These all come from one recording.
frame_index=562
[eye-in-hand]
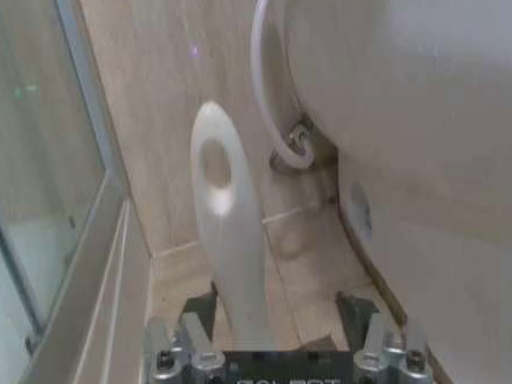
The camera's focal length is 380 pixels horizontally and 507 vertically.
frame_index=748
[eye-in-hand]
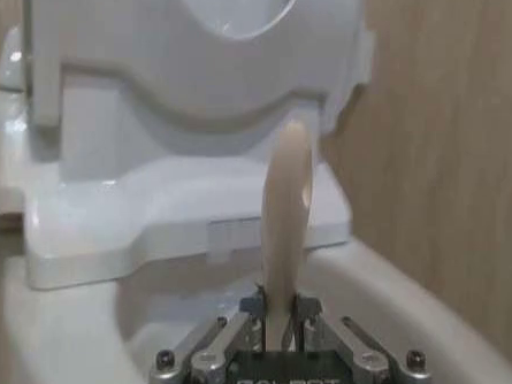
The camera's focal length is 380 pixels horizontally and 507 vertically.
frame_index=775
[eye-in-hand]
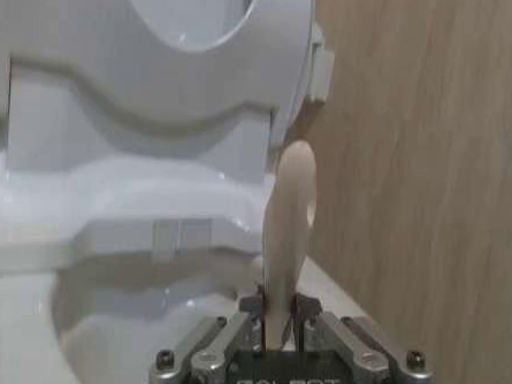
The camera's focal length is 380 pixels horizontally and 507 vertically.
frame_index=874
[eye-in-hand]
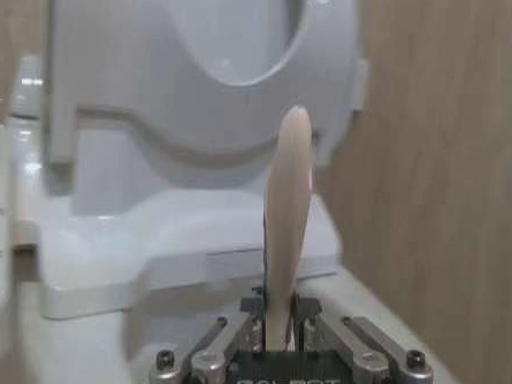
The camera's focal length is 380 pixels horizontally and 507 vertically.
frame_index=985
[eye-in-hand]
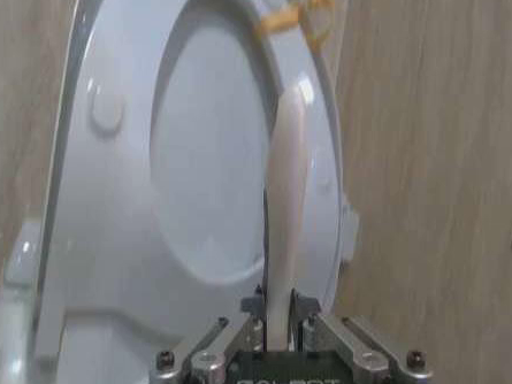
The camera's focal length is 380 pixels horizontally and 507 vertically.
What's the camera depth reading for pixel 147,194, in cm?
40.0 centimetres.
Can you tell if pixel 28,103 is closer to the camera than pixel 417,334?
Yes.
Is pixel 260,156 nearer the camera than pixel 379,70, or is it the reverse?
Pixel 260,156.
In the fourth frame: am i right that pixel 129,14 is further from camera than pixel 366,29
No.
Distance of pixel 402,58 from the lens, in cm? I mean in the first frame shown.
34.3 centimetres.
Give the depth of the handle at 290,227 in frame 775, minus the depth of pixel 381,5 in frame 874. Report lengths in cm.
-68.4 centimetres.
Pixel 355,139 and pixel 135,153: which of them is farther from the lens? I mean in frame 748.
Pixel 355,139.
